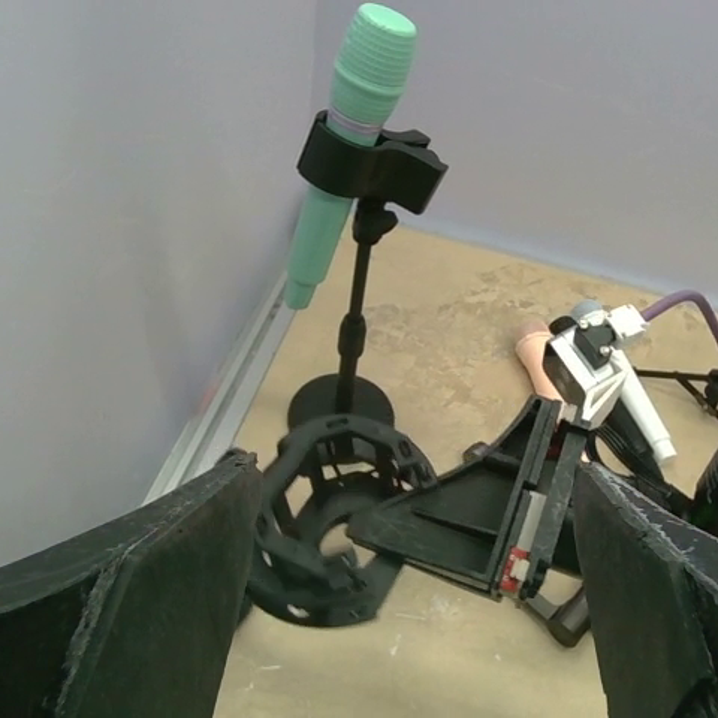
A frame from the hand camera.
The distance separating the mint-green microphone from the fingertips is 308 mm.
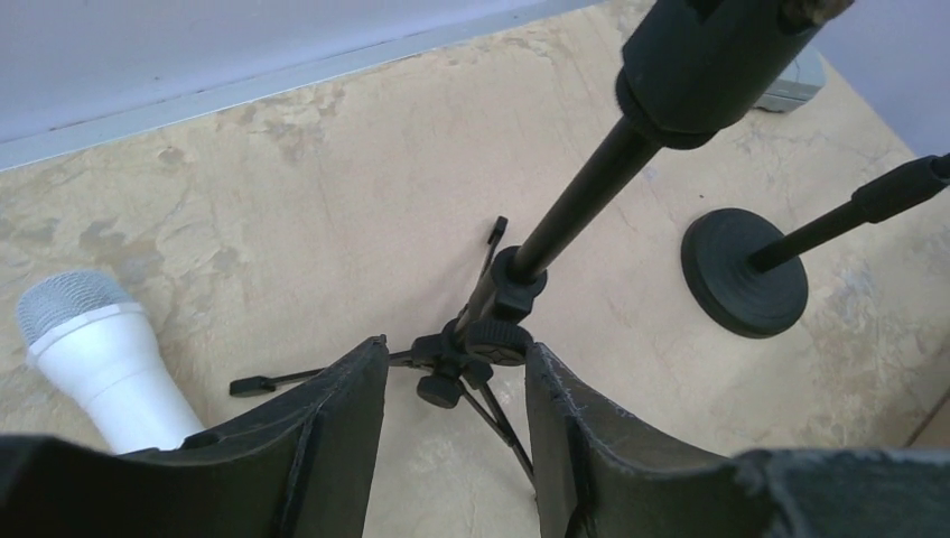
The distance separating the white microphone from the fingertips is 185 mm.
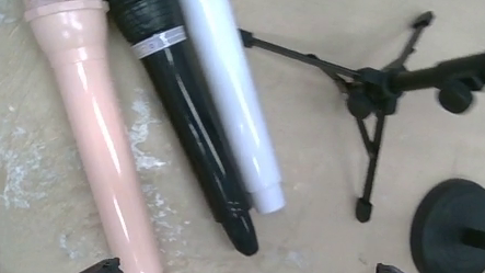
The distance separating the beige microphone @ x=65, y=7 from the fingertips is 217 mm.
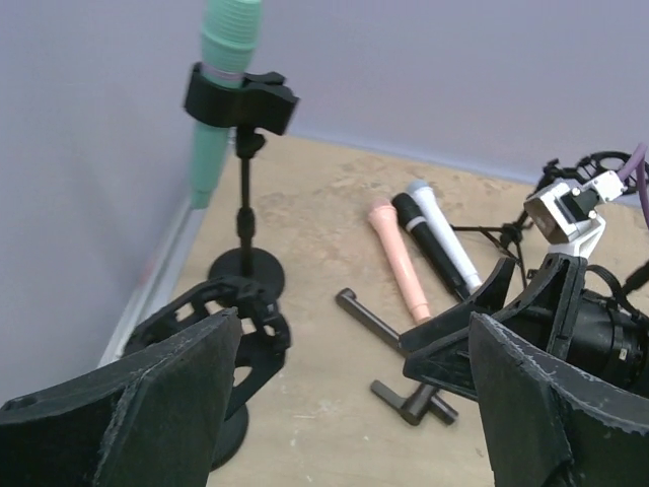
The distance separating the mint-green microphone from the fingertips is 291 mm.
